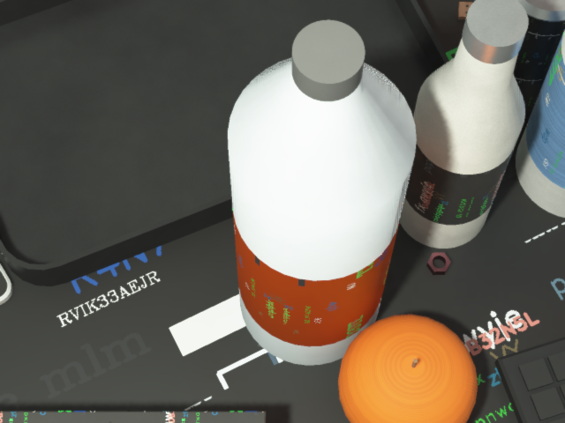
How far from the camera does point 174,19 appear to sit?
89.6 centimetres

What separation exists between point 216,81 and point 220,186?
77mm

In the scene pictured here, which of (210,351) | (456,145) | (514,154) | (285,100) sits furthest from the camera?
(514,154)

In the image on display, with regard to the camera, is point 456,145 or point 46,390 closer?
point 456,145

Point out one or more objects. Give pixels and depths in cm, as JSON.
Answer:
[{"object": "nut", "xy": [440, 257], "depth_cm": 82.9}]

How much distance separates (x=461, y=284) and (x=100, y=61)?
285mm

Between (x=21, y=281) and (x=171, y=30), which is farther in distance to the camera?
(x=171, y=30)

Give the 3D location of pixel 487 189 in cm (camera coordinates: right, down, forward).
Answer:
(11.9, -1.3, 75.9)

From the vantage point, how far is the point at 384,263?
0.695 meters

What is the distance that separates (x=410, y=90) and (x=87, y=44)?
0.727ft

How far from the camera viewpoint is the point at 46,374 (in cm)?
80.2

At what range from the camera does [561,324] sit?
0.816m

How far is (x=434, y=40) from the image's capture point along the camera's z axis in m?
0.860

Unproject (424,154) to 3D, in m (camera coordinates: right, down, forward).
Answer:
(0.080, -0.032, 0.734)

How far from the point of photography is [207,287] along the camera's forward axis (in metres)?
0.824

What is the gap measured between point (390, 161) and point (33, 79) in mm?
369

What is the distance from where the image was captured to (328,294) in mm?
683

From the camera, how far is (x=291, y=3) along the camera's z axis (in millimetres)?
902
